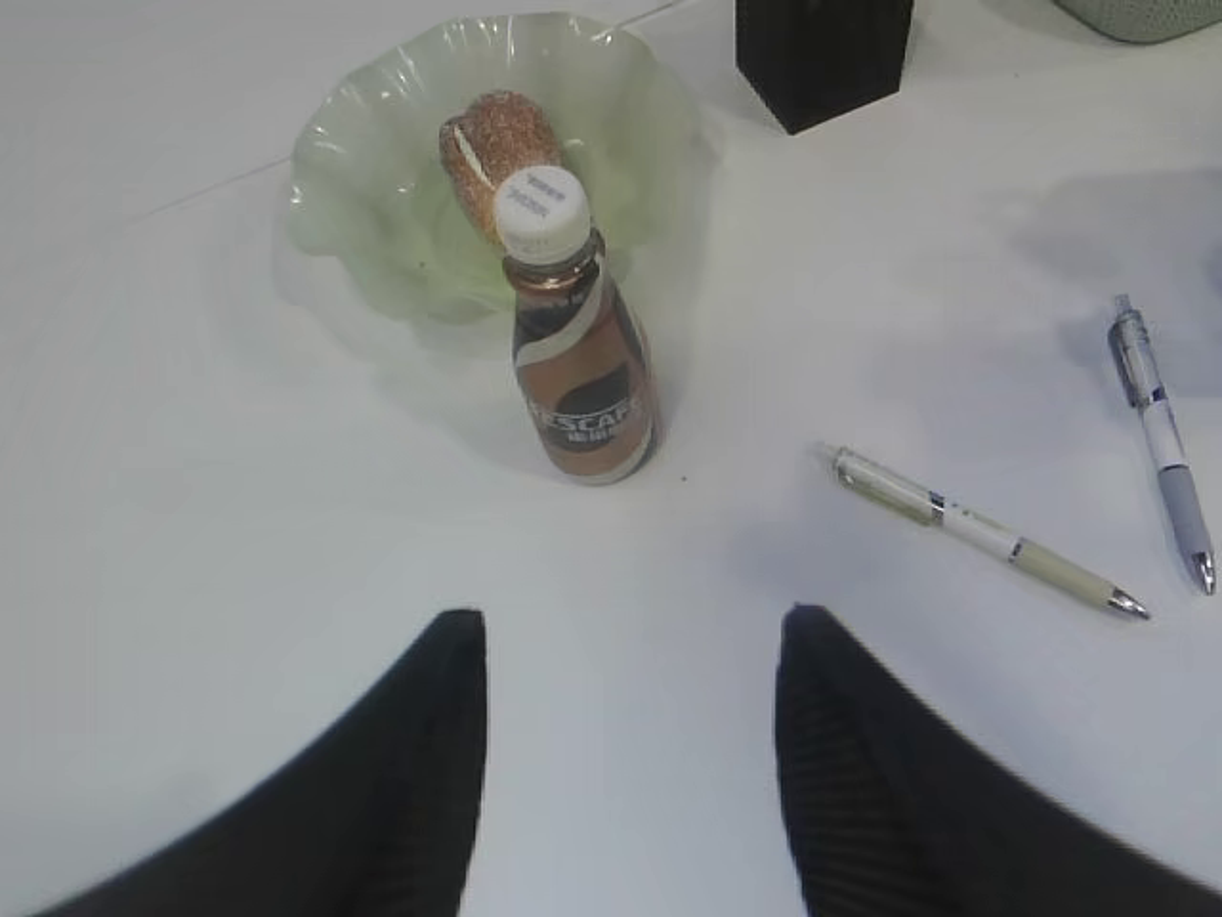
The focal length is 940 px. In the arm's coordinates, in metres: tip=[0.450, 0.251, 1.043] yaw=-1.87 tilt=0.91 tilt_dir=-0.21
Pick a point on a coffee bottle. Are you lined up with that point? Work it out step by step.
Coffee bottle: pixel (579, 342)
Spot straight below the gripper: (697, 888)
Error right in the picture ≈ -0.035 m
Error up in the picture ≈ 0.175 m
Picture right, in the arm's axes = (cos(yaw), sin(yaw)) = (cos(-1.87), sin(-1.87)) = (-0.295, -0.956)
Picture up, in the arm's axes = (-sin(yaw), cos(yaw)) = (0.956, -0.295)
Move = error right × picture right + error up × picture up = -0.035 × (-0.295, -0.956) + 0.175 × (0.956, -0.295) = (0.178, -0.018) m
New position = tip + move = (0.450, 0.251) + (0.178, -0.018) = (0.628, 0.233) m
Distance to move = √(0.178² + (-0.018)²) = 0.179 m
Lined up (within 0.02 m)? 0.179 ≥ 0.02, so no
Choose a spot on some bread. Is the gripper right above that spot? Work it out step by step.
Bread: pixel (503, 134)
Spot straight below the gripper: (697, 888)
Error right in the picture ≈ -0.084 m
Error up in the picture ≈ 0.337 m
Picture right, in the arm's axes = (cos(yaw), sin(yaw)) = (cos(-1.87), sin(-1.87)) = (-0.295, -0.956)
Picture up, in the arm's axes = (-sin(yaw), cos(yaw)) = (0.956, -0.295)
Move = error right × picture right + error up × picture up = -0.084 × (-0.295, -0.956) + 0.337 × (0.956, -0.295) = (0.347, -0.019) m
New position = tip + move = (0.450, 0.251) + (0.347, -0.019) = (0.797, 0.232) m
Distance to move = √(0.347² + (-0.019)²) = 0.348 m
Lined up (within 0.02 m)? 0.348 ≥ 0.02, so no
